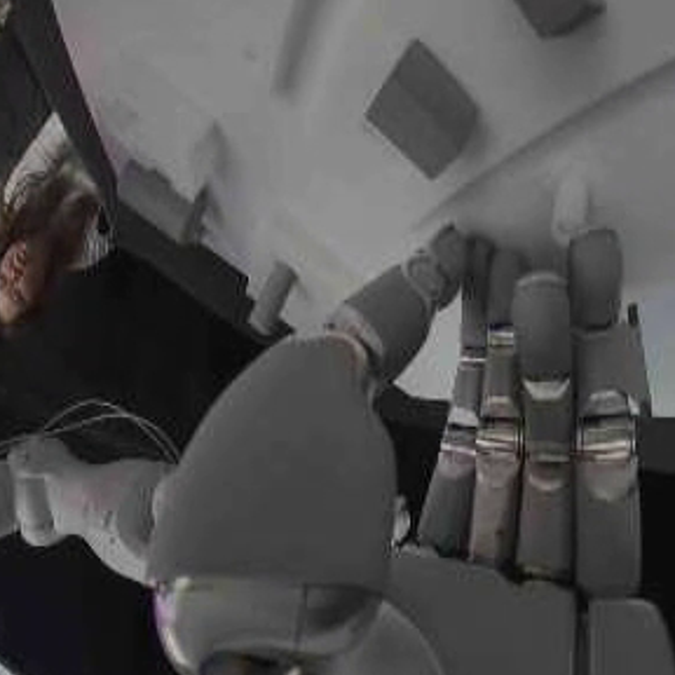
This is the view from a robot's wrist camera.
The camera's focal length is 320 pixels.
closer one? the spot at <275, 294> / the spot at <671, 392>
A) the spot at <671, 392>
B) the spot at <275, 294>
A)
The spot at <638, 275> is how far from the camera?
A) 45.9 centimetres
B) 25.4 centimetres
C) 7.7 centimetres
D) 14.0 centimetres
C)
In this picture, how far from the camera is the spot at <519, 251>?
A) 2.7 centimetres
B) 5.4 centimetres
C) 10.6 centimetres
C)
